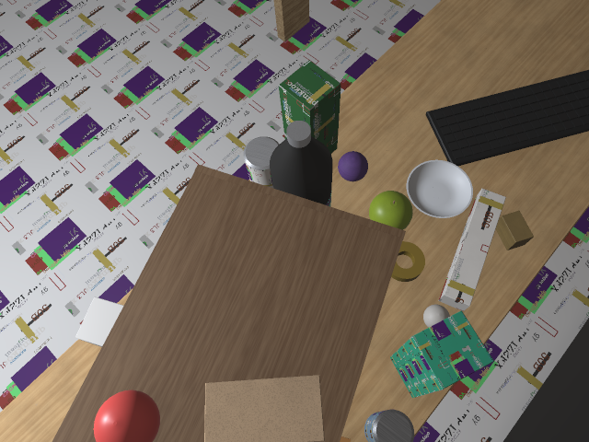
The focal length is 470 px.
The estimated depth of the ball seen at <434, 314> from the camera is 0.742 m.
The camera is separated from the spot at <144, 374> by 0.551 m.
From the viewpoint of this photo, the box seen at <440, 355> is 0.564 m away.
Along the optical axis, the spot at <324, 35> is offset behind the spot at <134, 411> by 1.625 m.
